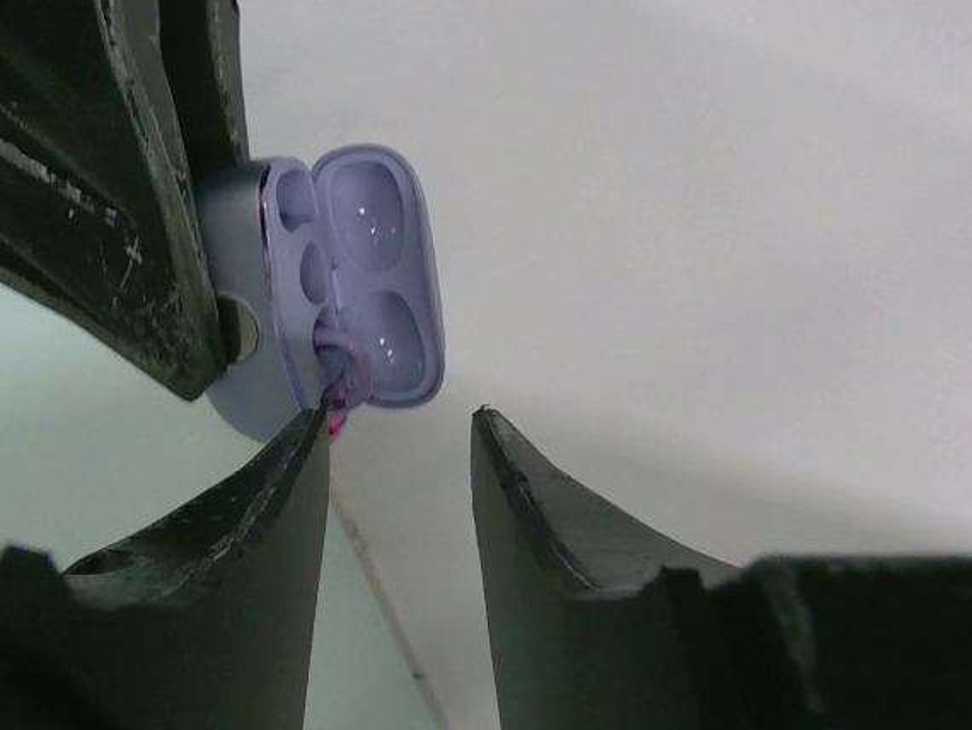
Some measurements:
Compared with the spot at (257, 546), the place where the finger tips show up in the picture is higher.
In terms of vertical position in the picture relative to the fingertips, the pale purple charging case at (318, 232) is further up.
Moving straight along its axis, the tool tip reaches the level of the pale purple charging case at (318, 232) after 35 millimetres.
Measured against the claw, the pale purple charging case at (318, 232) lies left.
